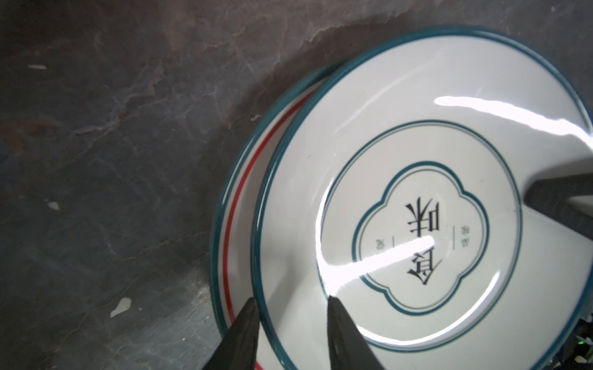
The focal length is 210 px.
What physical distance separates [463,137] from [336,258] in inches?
3.94

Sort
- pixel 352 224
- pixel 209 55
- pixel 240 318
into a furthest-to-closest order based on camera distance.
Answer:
pixel 352 224
pixel 209 55
pixel 240 318

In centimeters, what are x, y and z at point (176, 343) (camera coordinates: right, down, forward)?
(-6.6, 8.1, 11.5)

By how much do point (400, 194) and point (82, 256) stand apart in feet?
0.545

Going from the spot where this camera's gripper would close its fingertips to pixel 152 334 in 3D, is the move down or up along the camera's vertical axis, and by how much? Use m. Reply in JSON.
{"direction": "down", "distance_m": 0.023}

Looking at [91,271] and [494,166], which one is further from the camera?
[494,166]

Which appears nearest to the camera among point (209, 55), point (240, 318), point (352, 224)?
point (240, 318)

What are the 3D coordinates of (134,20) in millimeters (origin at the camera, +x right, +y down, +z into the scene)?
(-68, -68, 89)

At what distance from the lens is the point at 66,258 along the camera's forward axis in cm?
9.5

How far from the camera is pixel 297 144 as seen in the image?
0.098m

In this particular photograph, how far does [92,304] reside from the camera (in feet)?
0.331

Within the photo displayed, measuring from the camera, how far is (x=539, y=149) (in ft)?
0.411

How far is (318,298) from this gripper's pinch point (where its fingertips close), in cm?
2.9

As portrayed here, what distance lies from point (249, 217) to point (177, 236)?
0.040 m

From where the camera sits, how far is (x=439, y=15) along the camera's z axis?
129mm

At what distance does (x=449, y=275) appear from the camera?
135 millimetres

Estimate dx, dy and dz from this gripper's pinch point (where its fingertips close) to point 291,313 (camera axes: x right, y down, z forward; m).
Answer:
(0.000, 0.012, 0.016)

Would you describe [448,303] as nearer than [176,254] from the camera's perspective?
No

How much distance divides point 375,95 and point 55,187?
15.2 centimetres

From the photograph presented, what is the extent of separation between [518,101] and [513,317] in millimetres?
133

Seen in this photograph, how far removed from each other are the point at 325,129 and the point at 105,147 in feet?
0.331

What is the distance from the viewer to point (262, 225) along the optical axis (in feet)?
0.324

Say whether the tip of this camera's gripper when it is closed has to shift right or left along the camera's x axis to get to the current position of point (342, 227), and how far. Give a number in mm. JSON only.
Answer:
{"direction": "right", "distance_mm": 28}

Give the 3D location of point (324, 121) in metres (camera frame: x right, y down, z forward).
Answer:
(0.015, -0.030, 0.099)

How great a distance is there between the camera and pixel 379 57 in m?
0.096

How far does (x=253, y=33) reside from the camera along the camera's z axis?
10.2 cm
